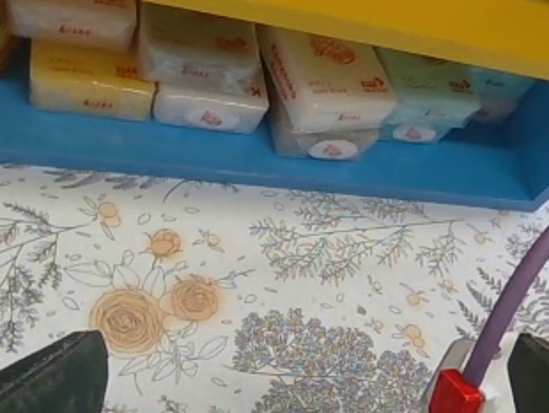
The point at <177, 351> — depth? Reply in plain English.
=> The point at <177, 351> is at a depth of 37.6 centimetres.
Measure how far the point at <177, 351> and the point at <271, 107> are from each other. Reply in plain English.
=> The direct distance between the point at <177, 351> and the point at <271, 107> works out to 17.6 centimetres.
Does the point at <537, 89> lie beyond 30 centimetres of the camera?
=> yes
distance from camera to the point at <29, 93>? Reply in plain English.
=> In camera coordinates, the point at <29, 93> has a depth of 42.7 centimetres.
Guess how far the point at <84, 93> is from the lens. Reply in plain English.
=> In camera coordinates, the point at <84, 93> has a depth of 41.6 centimetres.
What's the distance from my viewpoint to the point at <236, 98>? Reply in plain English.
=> The range from the camera to the point at <236, 98> is 44.0 centimetres.
